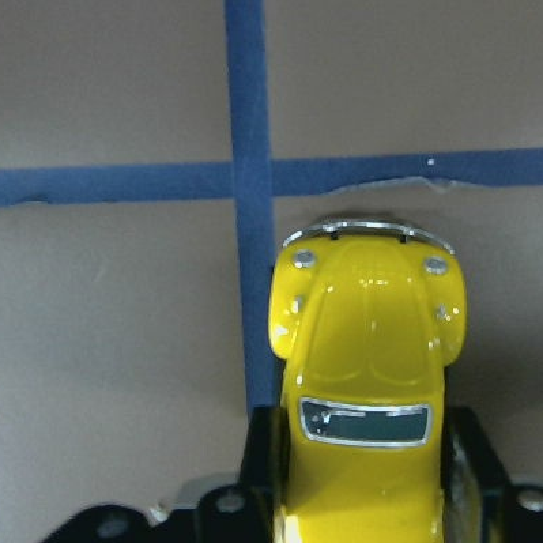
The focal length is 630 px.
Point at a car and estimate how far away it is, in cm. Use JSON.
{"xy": [368, 294], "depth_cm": 13.8}
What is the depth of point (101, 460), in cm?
18.0
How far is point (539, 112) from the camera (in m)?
0.16
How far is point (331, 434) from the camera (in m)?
0.14
